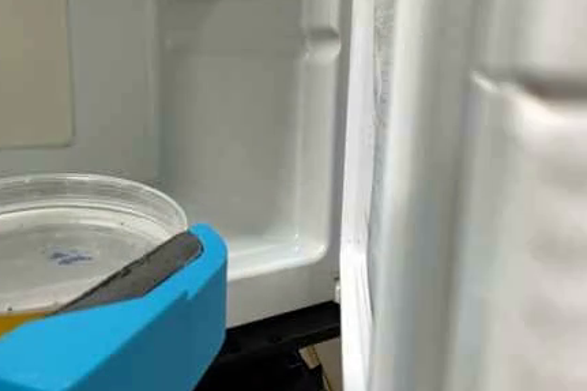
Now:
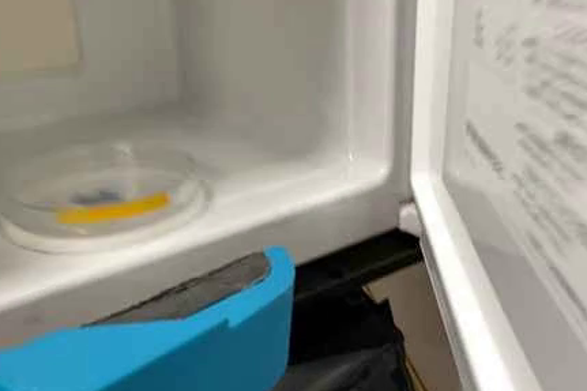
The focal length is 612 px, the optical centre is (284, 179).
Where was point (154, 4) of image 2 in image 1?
[142, 93]
